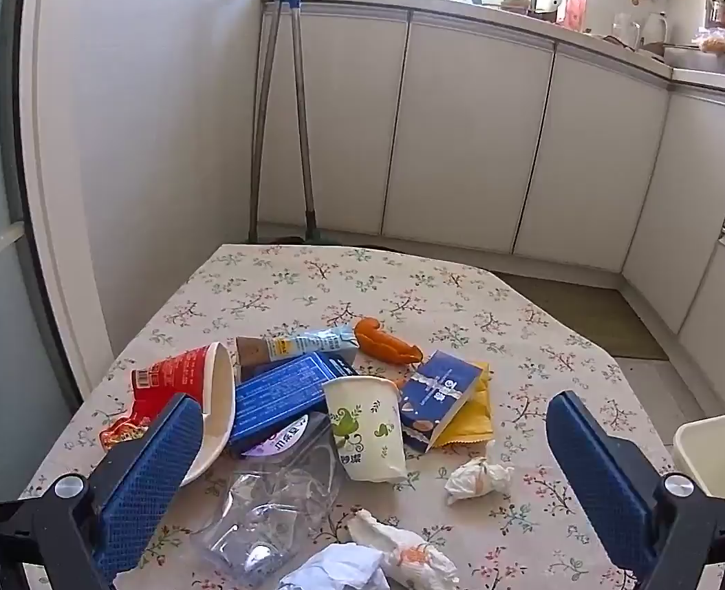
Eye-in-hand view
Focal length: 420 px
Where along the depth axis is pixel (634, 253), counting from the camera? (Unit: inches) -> 45.2 in.
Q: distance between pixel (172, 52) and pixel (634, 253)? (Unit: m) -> 1.356 m.
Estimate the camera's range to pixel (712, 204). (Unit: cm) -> 76.7 cm.
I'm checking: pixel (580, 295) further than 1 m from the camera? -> Yes.
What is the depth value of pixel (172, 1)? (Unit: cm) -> 55.5 cm.
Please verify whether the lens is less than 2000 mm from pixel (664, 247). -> Yes.
